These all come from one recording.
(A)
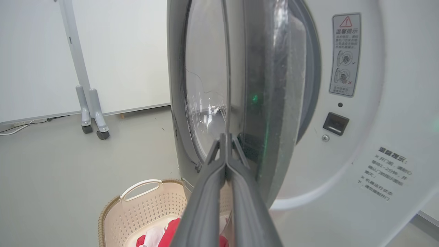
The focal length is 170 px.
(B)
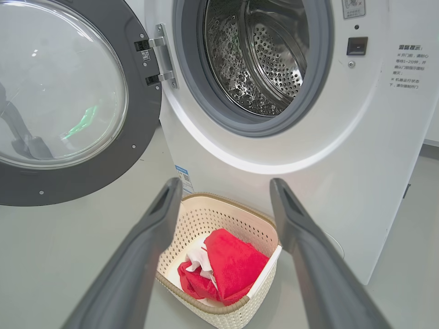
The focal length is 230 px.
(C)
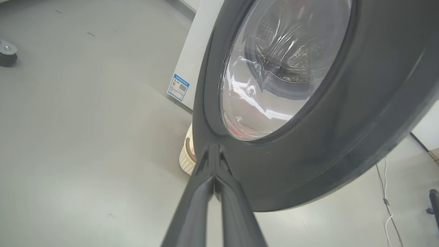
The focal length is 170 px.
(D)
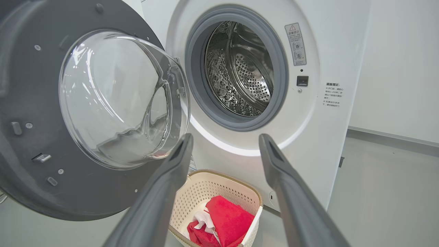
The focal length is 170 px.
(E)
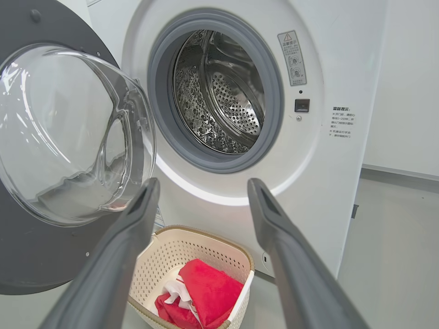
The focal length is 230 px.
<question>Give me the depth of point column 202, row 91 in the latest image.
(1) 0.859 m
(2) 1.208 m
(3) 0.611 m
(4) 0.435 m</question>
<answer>4</answer>
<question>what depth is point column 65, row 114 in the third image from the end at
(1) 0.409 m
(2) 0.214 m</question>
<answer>1</answer>
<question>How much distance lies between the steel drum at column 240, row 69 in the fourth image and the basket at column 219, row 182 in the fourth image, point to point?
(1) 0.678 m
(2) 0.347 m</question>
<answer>2</answer>
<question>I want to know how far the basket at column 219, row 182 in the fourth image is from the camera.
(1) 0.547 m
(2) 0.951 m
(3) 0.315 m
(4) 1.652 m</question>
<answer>1</answer>
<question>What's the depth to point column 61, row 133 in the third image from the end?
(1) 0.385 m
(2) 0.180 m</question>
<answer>1</answer>
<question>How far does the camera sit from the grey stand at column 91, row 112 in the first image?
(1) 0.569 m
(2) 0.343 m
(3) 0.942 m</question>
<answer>3</answer>
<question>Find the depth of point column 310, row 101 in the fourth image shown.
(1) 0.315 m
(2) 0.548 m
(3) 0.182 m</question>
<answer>1</answer>
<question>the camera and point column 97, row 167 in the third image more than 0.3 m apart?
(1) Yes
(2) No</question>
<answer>1</answer>
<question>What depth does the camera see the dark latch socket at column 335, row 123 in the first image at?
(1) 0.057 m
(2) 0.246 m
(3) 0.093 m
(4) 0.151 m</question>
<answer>4</answer>
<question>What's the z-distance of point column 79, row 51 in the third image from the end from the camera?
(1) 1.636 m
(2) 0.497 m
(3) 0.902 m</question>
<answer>2</answer>
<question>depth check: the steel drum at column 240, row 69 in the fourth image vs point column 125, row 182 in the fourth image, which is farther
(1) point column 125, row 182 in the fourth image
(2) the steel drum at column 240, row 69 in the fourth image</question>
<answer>2</answer>
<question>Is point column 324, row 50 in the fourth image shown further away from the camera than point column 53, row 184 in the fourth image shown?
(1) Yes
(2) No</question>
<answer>1</answer>
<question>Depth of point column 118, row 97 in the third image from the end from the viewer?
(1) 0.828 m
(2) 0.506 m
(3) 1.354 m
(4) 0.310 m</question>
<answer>2</answer>
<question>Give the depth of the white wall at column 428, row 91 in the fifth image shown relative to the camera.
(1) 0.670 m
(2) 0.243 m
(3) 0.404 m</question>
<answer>1</answer>
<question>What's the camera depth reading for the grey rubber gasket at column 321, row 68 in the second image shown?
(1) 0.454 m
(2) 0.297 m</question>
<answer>2</answer>
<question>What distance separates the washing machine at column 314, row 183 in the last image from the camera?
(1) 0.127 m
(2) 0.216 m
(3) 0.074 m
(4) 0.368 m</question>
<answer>4</answer>
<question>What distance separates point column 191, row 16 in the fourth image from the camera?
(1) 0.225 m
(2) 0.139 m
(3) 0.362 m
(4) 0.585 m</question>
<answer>3</answer>
